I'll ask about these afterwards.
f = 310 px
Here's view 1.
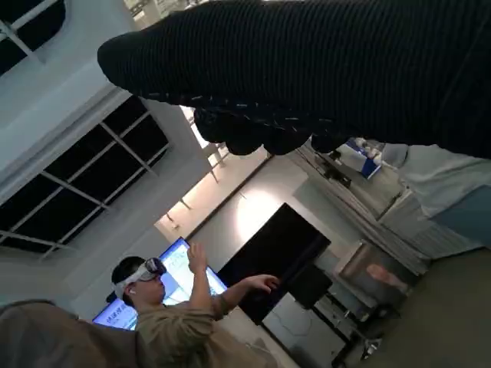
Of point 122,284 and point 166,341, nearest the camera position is point 166,341.
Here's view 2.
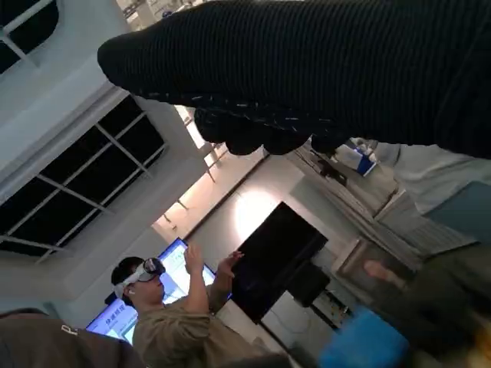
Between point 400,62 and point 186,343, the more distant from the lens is point 186,343.
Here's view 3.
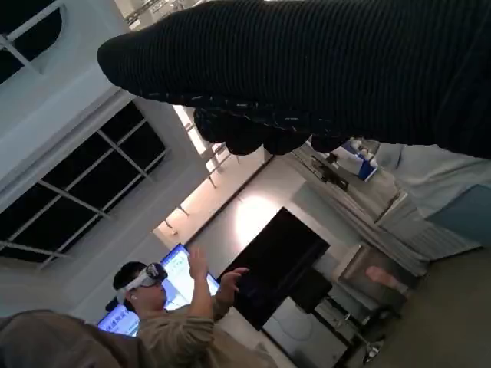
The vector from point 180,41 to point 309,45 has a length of 3.1 cm.
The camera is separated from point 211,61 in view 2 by 7.2 cm.
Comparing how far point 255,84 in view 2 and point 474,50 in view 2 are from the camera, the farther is point 255,84 in view 2.
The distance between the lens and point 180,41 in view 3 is 7.3 cm.
